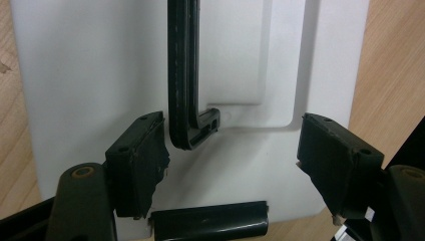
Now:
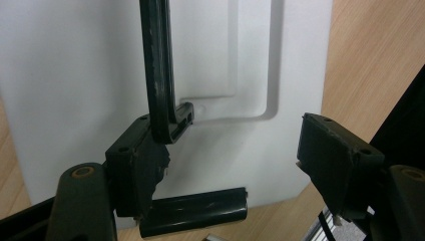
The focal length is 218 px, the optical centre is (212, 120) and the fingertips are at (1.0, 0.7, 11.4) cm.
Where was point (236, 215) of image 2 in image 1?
[256, 230]
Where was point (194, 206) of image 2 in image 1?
[212, 218]
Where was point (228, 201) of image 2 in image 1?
[247, 215]
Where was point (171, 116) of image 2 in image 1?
[192, 120]
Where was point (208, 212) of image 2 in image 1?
[227, 225]
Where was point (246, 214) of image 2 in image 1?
[266, 229]
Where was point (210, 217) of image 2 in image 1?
[229, 231]
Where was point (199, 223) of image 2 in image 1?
[217, 237]
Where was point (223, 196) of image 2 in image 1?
[242, 209]
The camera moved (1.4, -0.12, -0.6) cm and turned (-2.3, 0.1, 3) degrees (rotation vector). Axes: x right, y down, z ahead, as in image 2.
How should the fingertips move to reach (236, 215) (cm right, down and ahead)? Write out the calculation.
Match in image 1: (256, 230)
Lens distortion: small
Without the rotation = (256, 230) rotated by (2.3, -0.1, -3) degrees = (260, 217)
Shift in x = 260 - 236 = 24 px
Pixels from centre = 260 - 212 = 48 px
Depth = (focal length × move right - pixels from centre × move ahead) / shift = (218 × 1.4 - 48 × (-0.6)) / 24 = (305.2 - (-28.8)) / 24 = 334 / 24 = 13.9 cm
Right of the camera = (x - centre x) × depth / focal length = (236 - 212) × 13.9 / 218 = 1.5 cm
Down from the camera = (y - centre y) × depth / focal length = (215 - 120) × 13.9 / 218 = 6.1 cm
From the fingertips = (right, down, depth) - fingertips = (1.5, 6.1, 13.9) - (1.0, 0.7, 11.4) = (0.5, 5.4, 2.5) cm
Between the fingers? no
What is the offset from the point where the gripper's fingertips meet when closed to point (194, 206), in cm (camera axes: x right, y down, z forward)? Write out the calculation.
Match in image 1: (212, 218)
Lens distortion: small
Without the rotation = (212, 218) rotated by (2.3, -0.1, -3) degrees = (216, 208)
Shift in x = 216 - 194 = 22 px
Pixels from centre = 216 - 212 = 4 px
Depth = (focal length × move right - pixels from centre × move ahead) / shift = (218 × 1.4 - 4 × (-0.6)) / 22 = (305.2 - (-2.4)) / 22 = 307.6 / 22 = 14.0 cm
Right of the camera = (x - centre x) × depth / focal length = (194 - 212) × 14.0 / 218 = -1.2 cm
Down from the camera = (y - centre y) × depth / focal length = (206 - 120) × 14.0 / 218 = 5.5 cm
From the fingertips = (right, down, depth) - fingertips = (-1.2, 5.5, 14.0) - (1.0, 0.7, 11.4) = (-2.2, 4.8, 2.6) cm
Between the fingers? no
